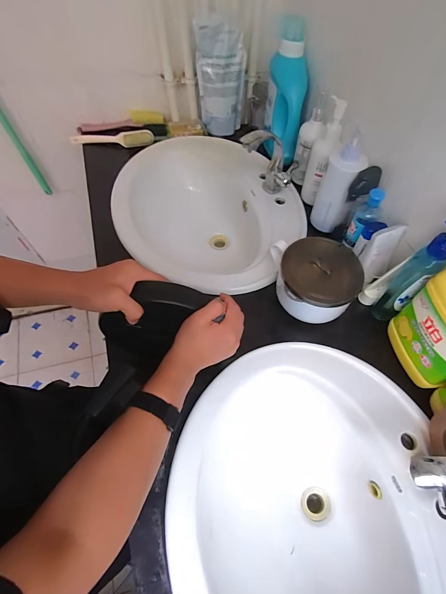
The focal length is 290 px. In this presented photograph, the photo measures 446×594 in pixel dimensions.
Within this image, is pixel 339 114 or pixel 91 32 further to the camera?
pixel 91 32

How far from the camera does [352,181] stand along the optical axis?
59.7cm

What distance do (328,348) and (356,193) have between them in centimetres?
31.9

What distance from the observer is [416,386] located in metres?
0.473

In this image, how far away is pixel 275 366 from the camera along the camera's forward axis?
0.514 meters

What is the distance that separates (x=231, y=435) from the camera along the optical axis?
0.496 meters

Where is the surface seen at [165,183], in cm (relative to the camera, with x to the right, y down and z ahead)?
(-14.7, -29.8, 87.2)

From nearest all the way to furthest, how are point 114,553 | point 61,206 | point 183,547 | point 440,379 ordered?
point 114,553 < point 183,547 < point 440,379 < point 61,206

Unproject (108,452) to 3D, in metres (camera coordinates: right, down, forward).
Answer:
(-0.117, 0.166, 0.301)

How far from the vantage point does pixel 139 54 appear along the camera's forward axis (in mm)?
958

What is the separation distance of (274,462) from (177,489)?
0.195 metres

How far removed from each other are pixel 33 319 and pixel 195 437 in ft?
4.364

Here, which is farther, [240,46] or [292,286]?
[240,46]

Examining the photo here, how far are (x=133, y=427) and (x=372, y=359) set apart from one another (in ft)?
1.383

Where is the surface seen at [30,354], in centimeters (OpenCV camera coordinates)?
(-83.4, 27.6, 137.3)

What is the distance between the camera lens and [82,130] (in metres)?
0.963

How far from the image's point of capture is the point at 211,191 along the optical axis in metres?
0.854

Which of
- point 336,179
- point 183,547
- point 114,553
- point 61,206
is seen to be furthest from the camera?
point 61,206

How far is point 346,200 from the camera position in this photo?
0.656 m

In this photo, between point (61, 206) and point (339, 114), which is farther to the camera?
point (61, 206)

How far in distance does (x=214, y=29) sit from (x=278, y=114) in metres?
0.227

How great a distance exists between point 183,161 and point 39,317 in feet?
3.590

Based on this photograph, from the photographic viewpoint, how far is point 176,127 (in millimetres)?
935
